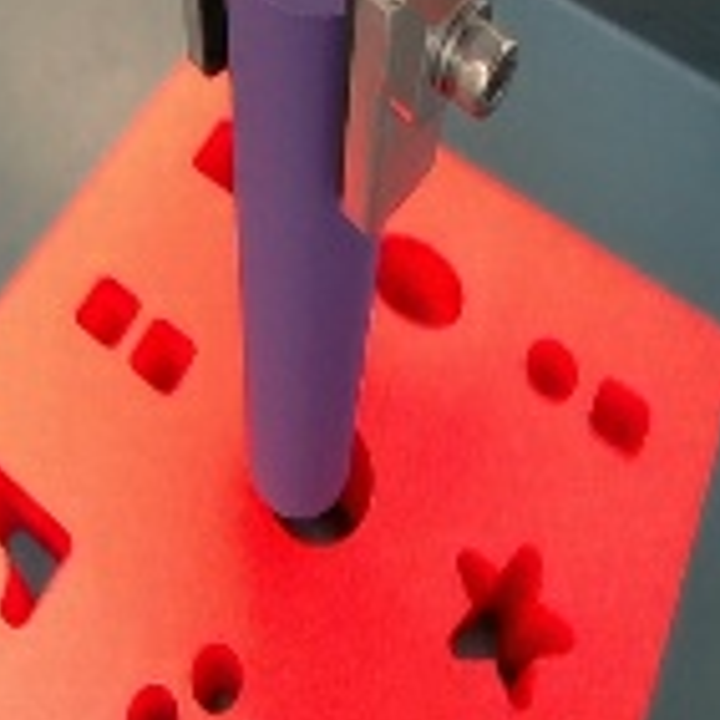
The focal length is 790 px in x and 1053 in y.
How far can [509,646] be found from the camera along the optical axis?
0.28m

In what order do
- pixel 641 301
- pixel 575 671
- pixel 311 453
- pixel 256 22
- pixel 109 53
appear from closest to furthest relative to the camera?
pixel 256 22 → pixel 311 453 → pixel 575 671 → pixel 641 301 → pixel 109 53

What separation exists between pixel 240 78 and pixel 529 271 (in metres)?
0.18

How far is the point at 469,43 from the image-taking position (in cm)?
11.4

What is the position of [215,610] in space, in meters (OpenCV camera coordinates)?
(-0.044, 0.056, 0.241)

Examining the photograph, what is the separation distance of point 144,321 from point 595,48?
0.895 feet

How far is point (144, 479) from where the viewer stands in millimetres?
253

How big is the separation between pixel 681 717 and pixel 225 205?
0.695 feet

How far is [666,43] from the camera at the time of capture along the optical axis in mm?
419

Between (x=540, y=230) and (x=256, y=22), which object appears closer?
(x=256, y=22)

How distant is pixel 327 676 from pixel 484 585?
58mm

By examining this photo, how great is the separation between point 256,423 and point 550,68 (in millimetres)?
261

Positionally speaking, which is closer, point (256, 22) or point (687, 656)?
point (256, 22)

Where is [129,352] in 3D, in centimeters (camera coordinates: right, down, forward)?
(-8.0, -0.2, 26.9)

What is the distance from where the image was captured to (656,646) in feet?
0.83

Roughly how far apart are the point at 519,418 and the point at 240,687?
4.43 inches

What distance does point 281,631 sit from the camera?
0.24 meters

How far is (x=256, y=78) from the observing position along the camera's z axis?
137 mm

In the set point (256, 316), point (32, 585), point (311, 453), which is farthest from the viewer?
point (32, 585)

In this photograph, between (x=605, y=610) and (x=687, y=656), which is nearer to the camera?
(x=605, y=610)

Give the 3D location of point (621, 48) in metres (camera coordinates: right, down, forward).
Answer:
(0.137, -0.124, 0.423)

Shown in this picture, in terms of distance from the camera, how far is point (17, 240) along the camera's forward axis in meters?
0.34

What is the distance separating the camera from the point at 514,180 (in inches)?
15.04
